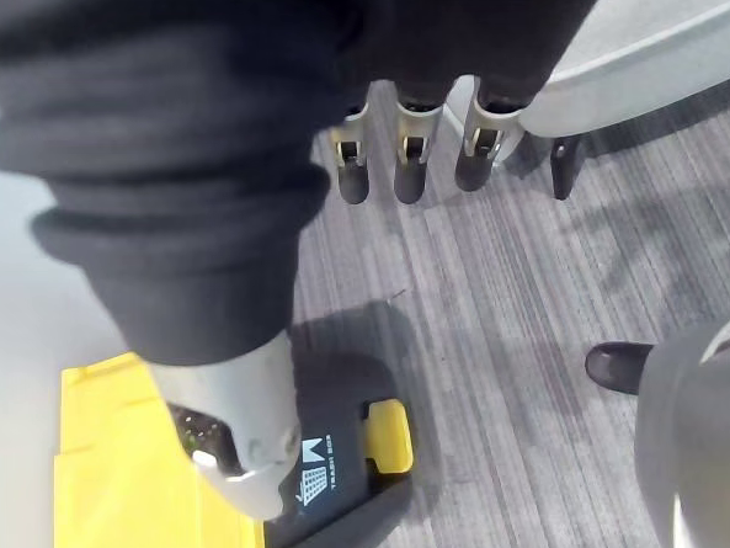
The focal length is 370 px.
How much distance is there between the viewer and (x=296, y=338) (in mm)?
865

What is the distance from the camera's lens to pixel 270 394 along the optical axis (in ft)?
0.232

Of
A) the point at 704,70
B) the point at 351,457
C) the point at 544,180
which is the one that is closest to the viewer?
the point at 704,70

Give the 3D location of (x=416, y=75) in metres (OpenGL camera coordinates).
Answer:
(0.009, 0.037, -0.071)

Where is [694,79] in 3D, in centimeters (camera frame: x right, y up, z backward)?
(28.0, 16.5, -32.7)

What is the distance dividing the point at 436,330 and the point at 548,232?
0.248 m

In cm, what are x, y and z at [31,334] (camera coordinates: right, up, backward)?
(-46.1, -8.3, -49.4)

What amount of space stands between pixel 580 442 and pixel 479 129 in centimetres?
57.4

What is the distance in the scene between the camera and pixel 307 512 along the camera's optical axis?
393 mm

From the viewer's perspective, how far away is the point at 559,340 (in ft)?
1.909

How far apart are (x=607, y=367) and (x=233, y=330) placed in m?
0.598

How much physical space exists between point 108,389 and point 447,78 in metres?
0.497

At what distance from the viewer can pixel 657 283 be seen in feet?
1.759

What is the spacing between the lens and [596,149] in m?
0.610

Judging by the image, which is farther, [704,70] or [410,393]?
[410,393]

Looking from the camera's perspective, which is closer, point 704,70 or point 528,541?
point 704,70

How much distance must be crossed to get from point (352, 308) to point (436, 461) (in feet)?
1.090

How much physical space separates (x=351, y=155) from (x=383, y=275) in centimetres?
62.7

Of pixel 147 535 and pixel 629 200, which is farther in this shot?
pixel 629 200

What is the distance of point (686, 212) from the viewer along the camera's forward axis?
0.537m

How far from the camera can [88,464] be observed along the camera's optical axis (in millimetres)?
401

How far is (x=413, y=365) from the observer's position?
2.284 feet

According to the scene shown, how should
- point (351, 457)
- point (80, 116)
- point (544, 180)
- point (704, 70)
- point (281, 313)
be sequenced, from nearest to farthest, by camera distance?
1. point (80, 116)
2. point (281, 313)
3. point (704, 70)
4. point (351, 457)
5. point (544, 180)
